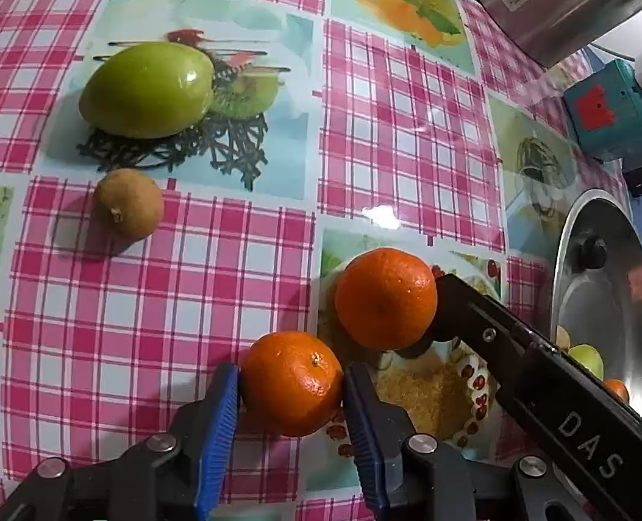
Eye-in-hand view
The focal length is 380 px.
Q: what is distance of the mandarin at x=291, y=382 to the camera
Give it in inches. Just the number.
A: 4.2
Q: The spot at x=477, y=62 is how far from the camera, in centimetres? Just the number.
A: 23.3
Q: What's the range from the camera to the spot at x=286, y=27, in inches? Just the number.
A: 6.8
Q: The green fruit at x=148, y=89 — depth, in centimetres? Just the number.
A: 10.9
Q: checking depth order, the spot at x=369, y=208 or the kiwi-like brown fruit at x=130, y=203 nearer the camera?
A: kiwi-like brown fruit at x=130, y=203
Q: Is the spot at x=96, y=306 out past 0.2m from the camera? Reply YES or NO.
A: NO
